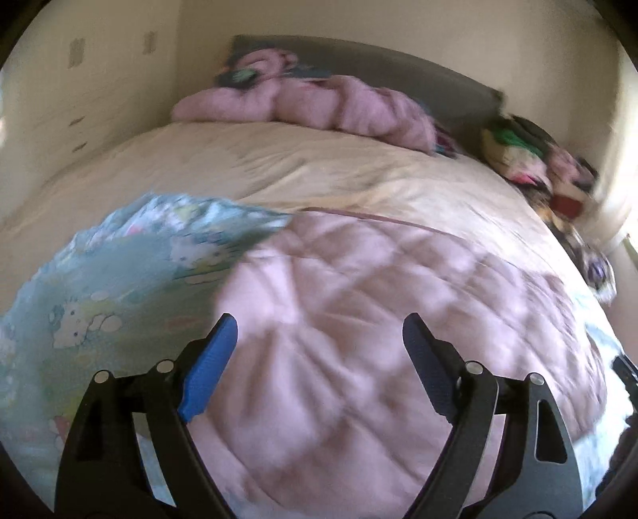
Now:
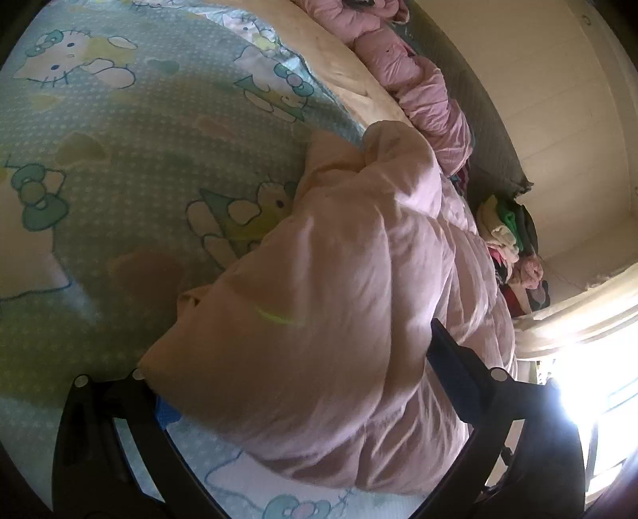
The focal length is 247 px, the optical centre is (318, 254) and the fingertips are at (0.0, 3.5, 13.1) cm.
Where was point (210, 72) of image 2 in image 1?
[157, 281]
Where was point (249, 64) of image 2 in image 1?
[178, 250]
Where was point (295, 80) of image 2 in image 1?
[213, 236]
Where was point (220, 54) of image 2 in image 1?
[158, 259]
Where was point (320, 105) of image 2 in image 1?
[241, 239]
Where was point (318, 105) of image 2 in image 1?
[239, 240]
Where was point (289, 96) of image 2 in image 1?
[217, 251]
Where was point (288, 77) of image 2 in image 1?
[207, 238]
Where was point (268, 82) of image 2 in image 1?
[195, 257]
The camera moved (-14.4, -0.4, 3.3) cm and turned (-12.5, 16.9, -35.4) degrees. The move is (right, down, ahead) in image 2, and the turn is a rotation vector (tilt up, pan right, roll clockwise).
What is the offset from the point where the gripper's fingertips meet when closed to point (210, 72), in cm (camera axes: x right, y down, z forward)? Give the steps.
In image 1: (157, 281)
Lens distortion: too large to triangulate
Depth by eye ≈ 15.1 cm
Right of the camera ≈ -9.2 cm
Down from the camera ≈ -15.4 cm
Offset = (right, down, depth) - fingertips = (-9.2, -15.4, 15.1) - (0.0, 3.5, 13.1) = (-9.2, -18.9, 2.0) cm
Would the fingertips close on that exact spot? no
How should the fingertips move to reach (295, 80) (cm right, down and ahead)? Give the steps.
In image 1: (213, 236)
Lens distortion: significant, but it mostly cancels in the depth
With the camera's turn undone = (213, 236) rotated by (12.5, -16.9, 35.4) degrees = (163, 74)
Parallax in x = 163 - 295 = -132 px
Pixels from centre = 163 - 318 = -155 px
Depth = (focal length × move right - pixels from centre × move ahead) / parallax = (247 × (-14.4) - (-155) × 3.3) / (-132) = (-3556.8 - (-511.5)) / (-132) = -3045.3 / (-132) = 23.1 cm
Right of the camera ≈ -2.7 cm
Down from the camera ≈ -19.9 cm
Offset = (right, down, depth) - fingertips = (-2.7, -19.9, 23.1) - (0.0, 3.5, 13.1) = (-2.7, -23.4, 10.0) cm
Would the fingertips close on that exact spot? no
